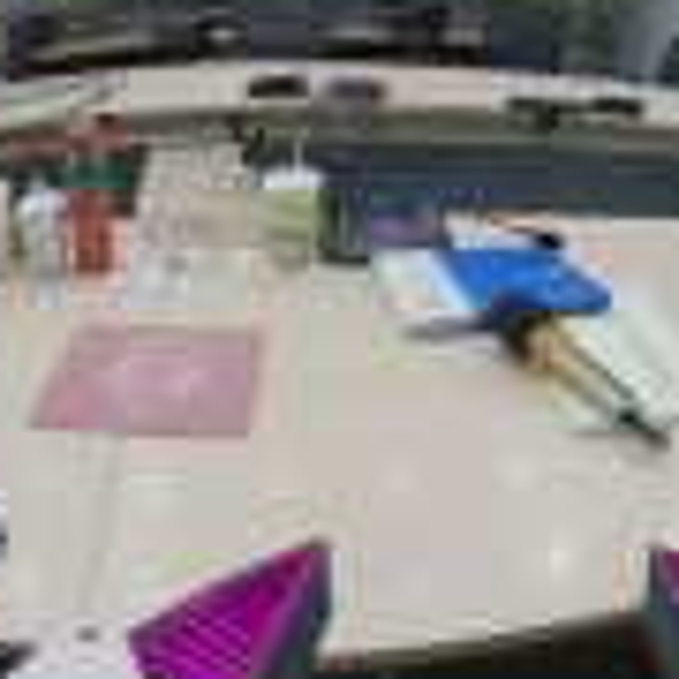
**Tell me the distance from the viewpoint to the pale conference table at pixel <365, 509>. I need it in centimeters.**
Approximately 57.7 centimeters.

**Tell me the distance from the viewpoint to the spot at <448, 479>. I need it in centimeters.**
Approximately 60.8 centimeters.

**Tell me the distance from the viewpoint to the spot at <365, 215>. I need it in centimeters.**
Approximately 105.0 centimeters.

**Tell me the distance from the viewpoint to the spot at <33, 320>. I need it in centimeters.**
Approximately 85.4 centimeters.

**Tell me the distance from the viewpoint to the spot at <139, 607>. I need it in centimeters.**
Approximately 48.1 centimeters.

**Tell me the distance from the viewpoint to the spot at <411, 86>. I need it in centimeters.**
Approximately 229.3 centimeters.

